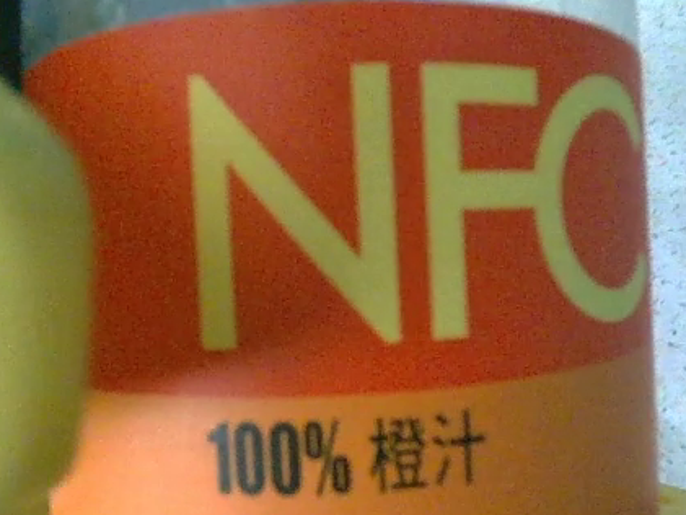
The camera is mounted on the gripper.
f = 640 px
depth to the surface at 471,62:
5 centimetres.
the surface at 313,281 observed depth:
4 centimetres.
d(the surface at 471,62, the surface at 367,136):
1 centimetre.
